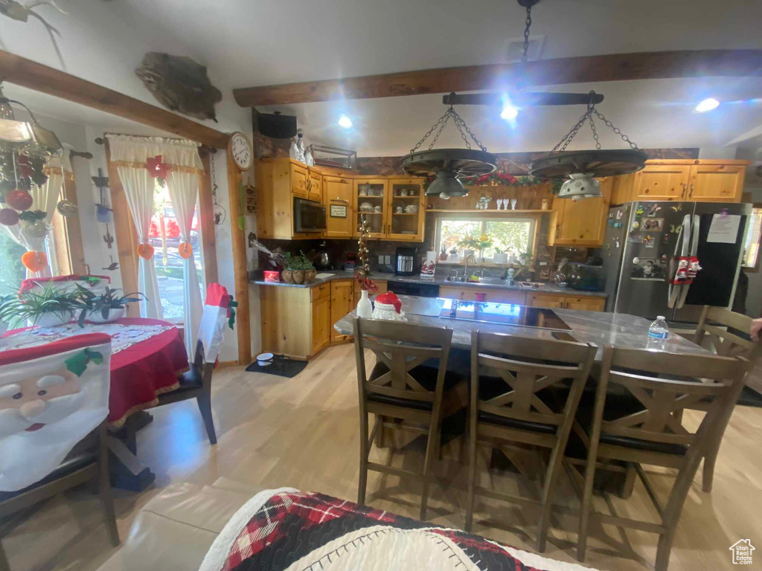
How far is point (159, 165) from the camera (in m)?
2.668
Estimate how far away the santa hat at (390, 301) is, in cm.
181.6
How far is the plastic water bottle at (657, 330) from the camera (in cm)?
183.1
